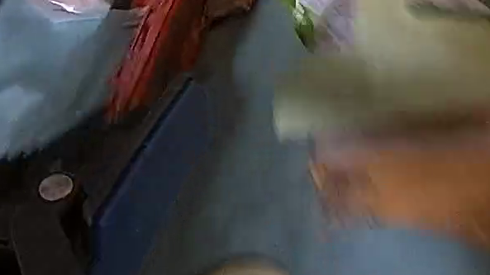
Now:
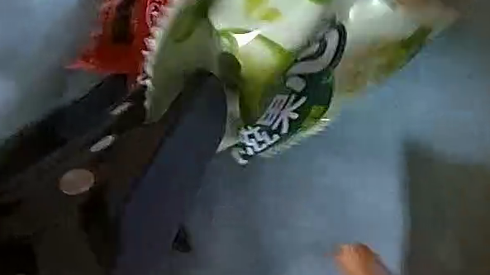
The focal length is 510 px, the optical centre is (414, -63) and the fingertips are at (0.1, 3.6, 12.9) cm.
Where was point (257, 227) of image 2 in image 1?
[255, 169]
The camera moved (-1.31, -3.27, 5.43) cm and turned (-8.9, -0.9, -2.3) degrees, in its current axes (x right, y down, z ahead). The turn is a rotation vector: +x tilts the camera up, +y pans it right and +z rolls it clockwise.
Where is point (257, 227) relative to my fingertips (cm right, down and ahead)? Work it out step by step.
Same point in image 1: (255, 169)
Lens distortion: too large to triangulate
Estimated depth ≈ 14.9 cm
Right of the camera ≈ -5.4 cm
Down from the camera ≈ 10.0 cm
Offset = (right, down, depth) - fingertips = (-5.4, 10.0, 14.9) - (0.1, 3.6, 12.9) = (-5.5, 6.4, 2.0) cm
Between the fingers? no
